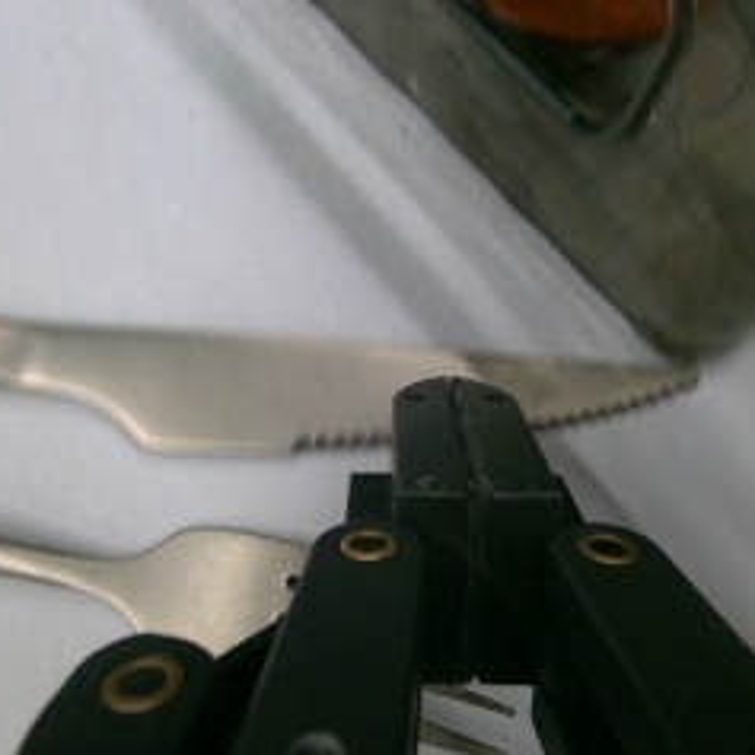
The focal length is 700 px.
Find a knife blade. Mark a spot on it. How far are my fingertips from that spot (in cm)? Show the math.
Where the fingertips would meet: pixel (433, 423), depth ~ 11.2 cm
Knife blade: pixel (208, 393), depth ~ 11.9 cm
Forward = object depth - fingertip depth = 11.9 - 11.2 = 0.7 cm
Right of the fingertips ~ -3.8 cm
Down from the fingertips ~ -0.5 cm
Total distance = sqrt(forward**2 + right**2 + down**2) = sqrt(0.7**2 + (-3.8)**2 + (-0.5)**2) = 3.9 cm
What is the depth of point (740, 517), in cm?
11.5
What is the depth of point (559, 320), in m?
0.125
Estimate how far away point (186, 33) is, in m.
0.144
